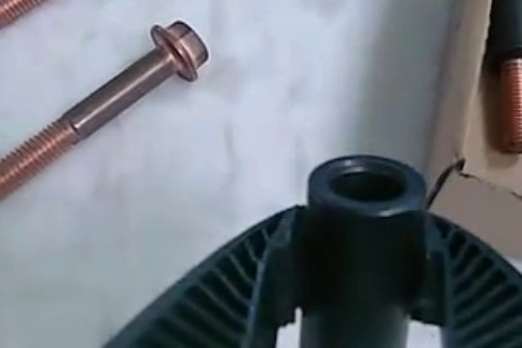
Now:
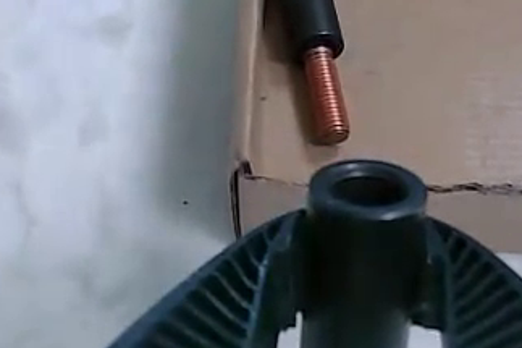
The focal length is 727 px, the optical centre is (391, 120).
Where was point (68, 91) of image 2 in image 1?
[283, 53]
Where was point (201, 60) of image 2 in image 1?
[401, 48]
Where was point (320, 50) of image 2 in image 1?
[518, 63]
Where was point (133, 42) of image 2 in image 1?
[344, 19]
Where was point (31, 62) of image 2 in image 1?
[254, 20]
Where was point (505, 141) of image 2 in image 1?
out of view
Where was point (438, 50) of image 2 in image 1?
out of view
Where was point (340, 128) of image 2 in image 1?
out of view
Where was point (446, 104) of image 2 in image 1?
out of view
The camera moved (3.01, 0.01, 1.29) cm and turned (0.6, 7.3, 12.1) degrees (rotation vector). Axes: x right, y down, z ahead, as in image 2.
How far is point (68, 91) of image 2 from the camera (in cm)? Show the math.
Same point in image 1: (283, 53)
Lens distortion: small
With the camera's turn undone = (283, 53) rotated by (-0.6, -7.3, -12.1) degrees = (175, 94)
Shift in x = 175 - 68 = 107 px
Pixels from centre = 175 - 391 = -216 px
Depth = (focal length * move right - pixels from centre * move ahead) / shift = (727 * 3.01 - (-216) * 1.29) / 107 = (2188.27 - (-278.64)) / 107 = 2466.91 / 107 = 23.1 cm
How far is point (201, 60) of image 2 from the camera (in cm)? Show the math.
Same point in image 1: (401, 48)
Lens distortion: small
With the camera's turn undone = (401, 48) rotated by (-0.6, -7.3, -12.1) degrees = (294, 64)
Shift in x = 294 - 201 = 93 px
Pixels from centre = 294 - 391 = -97 px
Depth = (focal length * move right - pixels from centre * move ahead) / shift = (727 * 3.01 - (-97) * 1.29) / 93 = (2188.27 - (-125.13)) / 93 = 2313.4 / 93 = 24.9 cm
